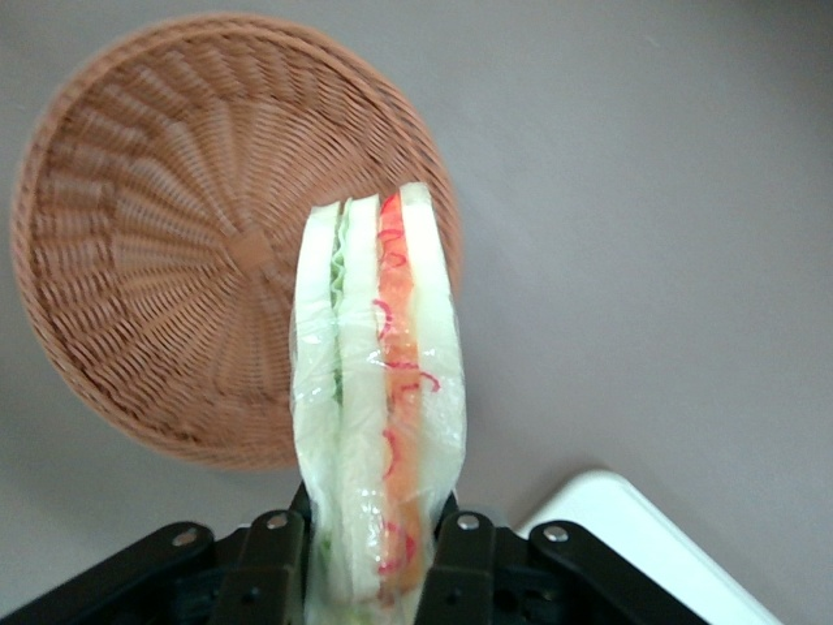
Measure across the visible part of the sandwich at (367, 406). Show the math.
True size ≈ 5.0 cm
Opposite edges: (293, 411), (465, 400)
Size in pixels = √((465 − 293)² + (411 − 400)²) = 172 px
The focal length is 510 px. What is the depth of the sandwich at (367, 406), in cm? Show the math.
Depth = focal length × true size / size in pixels = 510 × 5.0 / 172 = 14.8 cm
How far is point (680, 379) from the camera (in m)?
0.388
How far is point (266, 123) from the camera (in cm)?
35.4
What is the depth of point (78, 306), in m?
0.352
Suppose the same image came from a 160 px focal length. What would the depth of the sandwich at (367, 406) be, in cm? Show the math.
Depth = focal length × true size / size in pixels = 160 × 5.0 / 172 = 4.7 cm
